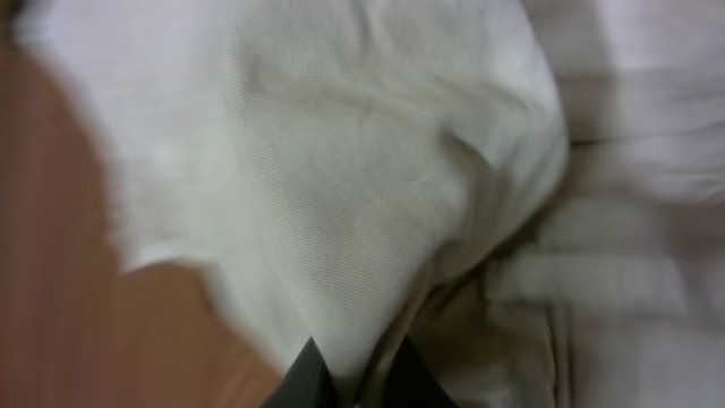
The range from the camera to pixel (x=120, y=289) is 38 cm.
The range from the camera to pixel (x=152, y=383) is 38 cm.
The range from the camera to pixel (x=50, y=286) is 45 cm.
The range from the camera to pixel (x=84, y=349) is 43 cm.
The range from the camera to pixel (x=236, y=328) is 30 cm.
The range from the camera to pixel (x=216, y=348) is 32 cm.
